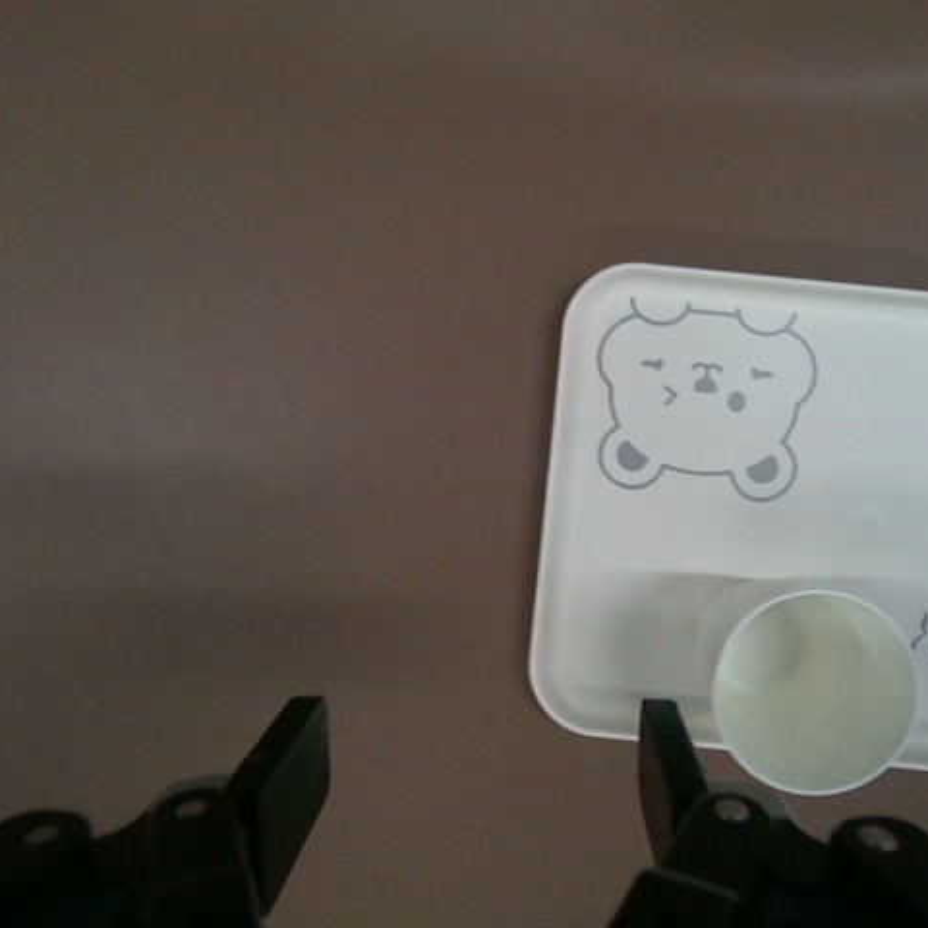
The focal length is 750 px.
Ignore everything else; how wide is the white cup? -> 9.0 centimeters
